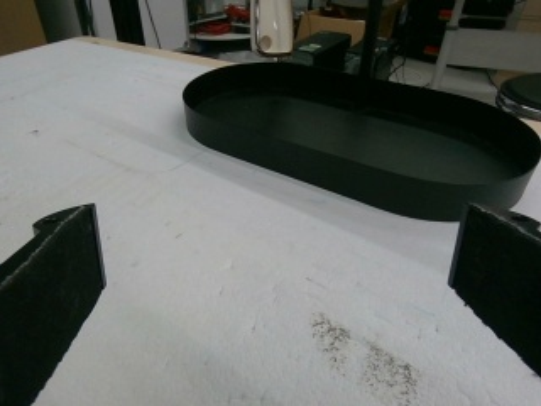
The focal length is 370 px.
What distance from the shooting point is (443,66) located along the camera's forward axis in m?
1.63

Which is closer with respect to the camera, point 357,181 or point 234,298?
point 234,298

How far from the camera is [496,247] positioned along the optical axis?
0.08 m

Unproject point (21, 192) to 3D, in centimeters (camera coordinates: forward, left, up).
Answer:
(25.8, 18.7, 0.8)

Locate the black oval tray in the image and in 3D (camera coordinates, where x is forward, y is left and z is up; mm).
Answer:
(350, 181), at (254, -53, 14)

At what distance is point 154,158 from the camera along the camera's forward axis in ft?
0.99

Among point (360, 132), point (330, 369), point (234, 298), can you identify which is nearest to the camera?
point (330, 369)

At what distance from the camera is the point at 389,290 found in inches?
7.83

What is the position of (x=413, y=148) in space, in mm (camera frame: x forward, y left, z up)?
(321, -119, 46)

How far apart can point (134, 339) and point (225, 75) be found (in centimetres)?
30.4

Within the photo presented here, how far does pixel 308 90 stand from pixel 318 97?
1.5cm

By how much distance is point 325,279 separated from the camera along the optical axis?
0.20m

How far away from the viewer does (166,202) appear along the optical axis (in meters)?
0.25

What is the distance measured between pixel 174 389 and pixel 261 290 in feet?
0.21

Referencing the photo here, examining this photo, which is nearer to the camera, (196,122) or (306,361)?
(306,361)

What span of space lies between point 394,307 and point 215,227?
0.11m

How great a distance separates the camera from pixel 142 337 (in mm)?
169

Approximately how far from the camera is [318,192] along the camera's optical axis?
0.27 m
